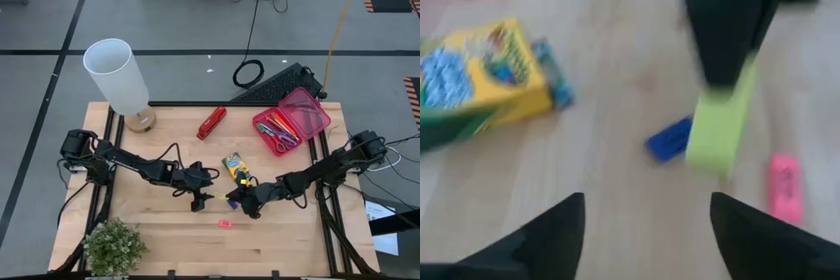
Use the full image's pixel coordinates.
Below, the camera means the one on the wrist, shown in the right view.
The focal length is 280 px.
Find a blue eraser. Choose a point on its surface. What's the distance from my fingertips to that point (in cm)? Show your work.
Where the fingertips would meet: at (650, 206), depth ≈ 11.0 cm
Blue eraser: at (669, 139), depth ≈ 20.6 cm
Forward = object depth - fingertip depth = 20.6 - 11.0 = 9.6 cm
Right of the fingertips ≈ 2.4 cm
Down from the fingertips ≈ -3.3 cm
Distance = sqrt(forward^2 + right^2 + down^2) = sqrt(9.6^2 + 2.4^2 + (-3.3)^2) = 10.4 cm
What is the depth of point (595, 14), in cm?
26.3
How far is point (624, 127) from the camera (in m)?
0.21
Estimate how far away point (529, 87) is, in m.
0.18
